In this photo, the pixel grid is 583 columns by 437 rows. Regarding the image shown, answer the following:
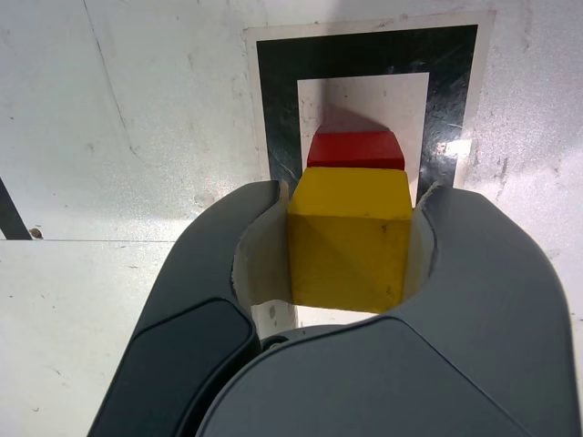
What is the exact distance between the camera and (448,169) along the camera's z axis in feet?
0.603

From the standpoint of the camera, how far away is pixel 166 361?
0.209 ft

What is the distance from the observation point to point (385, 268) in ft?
0.360

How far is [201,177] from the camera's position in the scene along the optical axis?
0.202 m

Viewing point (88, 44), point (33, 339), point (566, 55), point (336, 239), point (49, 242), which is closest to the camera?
point (336, 239)

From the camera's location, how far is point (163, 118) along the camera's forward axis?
0.617 feet

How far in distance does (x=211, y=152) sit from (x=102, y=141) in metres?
0.063

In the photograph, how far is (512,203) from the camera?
188mm

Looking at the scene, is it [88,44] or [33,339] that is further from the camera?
[33,339]

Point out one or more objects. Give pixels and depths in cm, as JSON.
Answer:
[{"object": "red cube", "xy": [354, 150], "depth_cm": 15.3}, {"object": "yellow cube", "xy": [351, 245], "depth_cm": 10.9}]

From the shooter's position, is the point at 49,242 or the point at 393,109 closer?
the point at 393,109

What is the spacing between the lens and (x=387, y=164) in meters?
0.141

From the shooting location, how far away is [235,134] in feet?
0.616

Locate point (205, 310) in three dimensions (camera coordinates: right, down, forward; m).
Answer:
(-0.017, 0.019, 0.072)

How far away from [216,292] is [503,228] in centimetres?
6.6

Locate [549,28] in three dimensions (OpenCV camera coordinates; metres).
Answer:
(0.111, -0.081, 0.150)

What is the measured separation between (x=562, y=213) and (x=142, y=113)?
0.230 m

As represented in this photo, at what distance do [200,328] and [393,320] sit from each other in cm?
3.6
